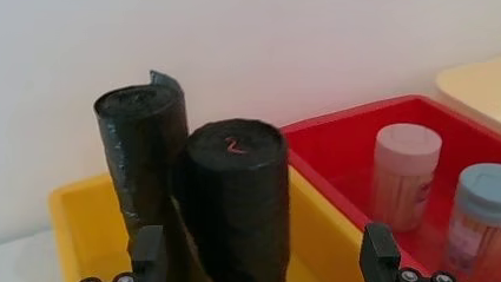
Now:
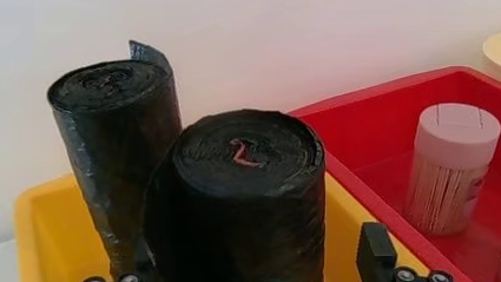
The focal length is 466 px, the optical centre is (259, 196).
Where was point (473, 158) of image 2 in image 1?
[419, 167]
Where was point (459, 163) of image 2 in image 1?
[408, 171]
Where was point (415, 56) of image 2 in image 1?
[381, 85]
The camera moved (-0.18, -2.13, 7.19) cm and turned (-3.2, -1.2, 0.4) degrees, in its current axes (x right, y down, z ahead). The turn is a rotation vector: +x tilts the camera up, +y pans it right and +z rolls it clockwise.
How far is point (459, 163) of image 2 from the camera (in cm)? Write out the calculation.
Same point in image 1: (408, 171)
Lens distortion: small
Without the rotation = (408, 171) rotated by (3.2, 1.2, -0.4) degrees = (419, 143)
Disparity in x = 419 - 459 = -40 px
Pixels from centre = 419 - 259 = 160 px
Depth = (focal length * move right - pixels from centre * move ahead) / disparity = (466 * (-0.18) - 160 * 7.19) / (-40) = (-83.88 - 1150.4) / (-40) = -1234.28 / (-40) = 30.9 cm
